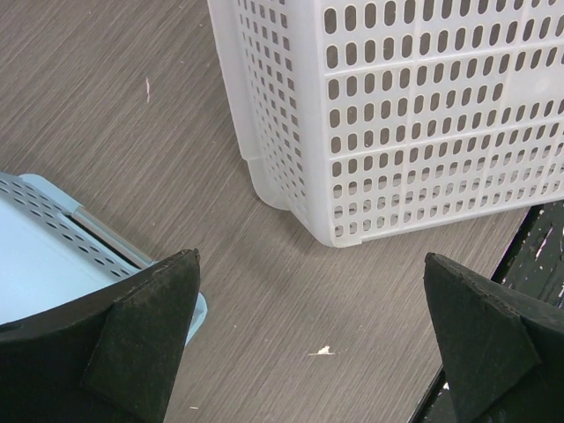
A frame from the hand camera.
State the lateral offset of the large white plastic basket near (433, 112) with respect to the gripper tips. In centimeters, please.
Right: 6.6 cm.

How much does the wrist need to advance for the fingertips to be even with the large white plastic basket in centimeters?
9.5 cm.

